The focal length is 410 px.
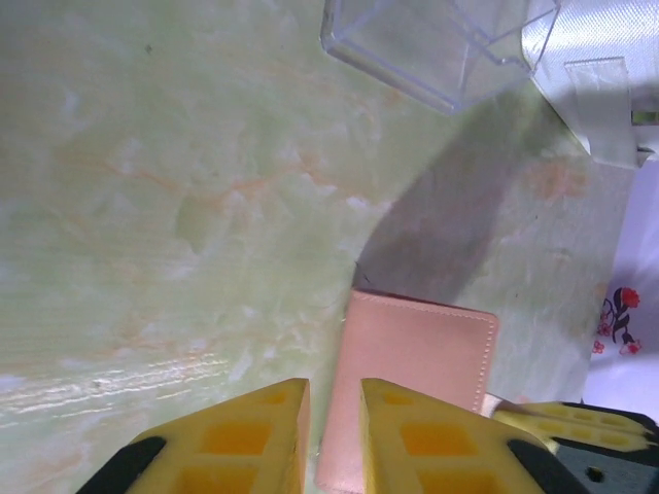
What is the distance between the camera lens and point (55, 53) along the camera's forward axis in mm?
109

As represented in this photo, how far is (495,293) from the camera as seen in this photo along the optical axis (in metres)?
0.331

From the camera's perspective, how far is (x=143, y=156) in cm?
12.9

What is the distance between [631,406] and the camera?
61.5cm

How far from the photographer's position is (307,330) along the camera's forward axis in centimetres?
19.2

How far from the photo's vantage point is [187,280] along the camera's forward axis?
14.7 centimetres

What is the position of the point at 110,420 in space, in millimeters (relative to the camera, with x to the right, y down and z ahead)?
(-75, 59, 137)

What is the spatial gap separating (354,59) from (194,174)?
0.091m

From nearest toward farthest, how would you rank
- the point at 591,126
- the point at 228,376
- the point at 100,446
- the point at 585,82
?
1. the point at 100,446
2. the point at 228,376
3. the point at 585,82
4. the point at 591,126

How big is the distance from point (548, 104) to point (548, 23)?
88mm

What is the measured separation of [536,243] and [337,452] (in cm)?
27.3

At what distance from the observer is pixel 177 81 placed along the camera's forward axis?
0.132 meters

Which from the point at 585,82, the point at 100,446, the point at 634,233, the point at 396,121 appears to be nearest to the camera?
the point at 100,446

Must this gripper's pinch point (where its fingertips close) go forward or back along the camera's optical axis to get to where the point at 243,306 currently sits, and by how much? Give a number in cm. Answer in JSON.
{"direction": "forward", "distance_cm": 7.0}

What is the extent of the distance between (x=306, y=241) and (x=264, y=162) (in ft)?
0.135

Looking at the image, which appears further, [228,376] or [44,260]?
[228,376]

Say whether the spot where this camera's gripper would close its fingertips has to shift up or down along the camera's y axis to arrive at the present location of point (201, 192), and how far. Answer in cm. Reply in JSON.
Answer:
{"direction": "up", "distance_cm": 4.9}

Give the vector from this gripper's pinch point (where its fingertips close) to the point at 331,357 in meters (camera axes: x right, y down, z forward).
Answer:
(0.000, 0.027, 0.112)

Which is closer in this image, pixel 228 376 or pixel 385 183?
pixel 228 376

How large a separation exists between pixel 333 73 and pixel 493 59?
0.144 m

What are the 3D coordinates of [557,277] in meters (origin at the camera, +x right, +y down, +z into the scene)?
(0.246, 0.033, 0.433)

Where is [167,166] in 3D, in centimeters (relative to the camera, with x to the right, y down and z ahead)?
(-5.4, -2.7, 13.4)

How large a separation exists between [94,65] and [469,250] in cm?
24.5

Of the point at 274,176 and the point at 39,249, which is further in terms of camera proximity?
the point at 274,176

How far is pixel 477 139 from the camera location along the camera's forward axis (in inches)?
10.46

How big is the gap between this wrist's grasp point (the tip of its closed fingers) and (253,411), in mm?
26

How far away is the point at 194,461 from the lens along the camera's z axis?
2.33 inches
